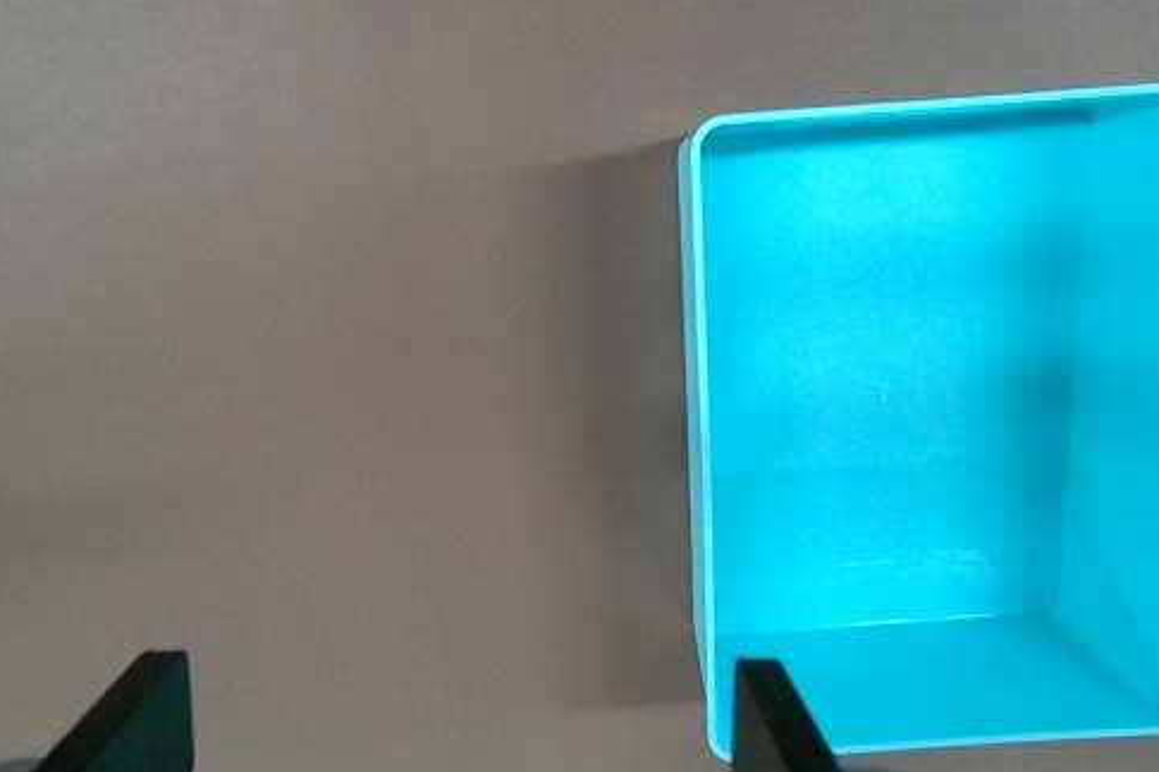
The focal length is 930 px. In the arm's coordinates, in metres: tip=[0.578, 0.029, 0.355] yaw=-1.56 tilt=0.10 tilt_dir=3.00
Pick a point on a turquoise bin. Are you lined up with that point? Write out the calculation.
Turquoise bin: pixel (959, 302)
Where the gripper would land: (514, 312)
Offset right in the picture ≈ 0.248 m
Offset up in the picture ≈ 0.003 m
Picture right, in the arm's axes = (cos(yaw), sin(yaw)) = (cos(-1.56), sin(-1.56)) = (0.011, -1.000)
Picture up, in the arm's axes = (-sin(yaw), cos(yaw)) = (1.000, 0.011)
Move = offset right × picture right + offset up × picture up = 0.248 × (0.011, -1.000) + 0.003 × (1.000, 0.011) = (0.006, -0.248) m
Goal = tip + move = (0.578, 0.029) + (0.006, -0.248) = (0.584, -0.219) m
Length of the move = √(0.006² + (-0.248)²) = 0.248 m
Lined up (within 0.02 m)? 0.248 ≥ 0.02, so no
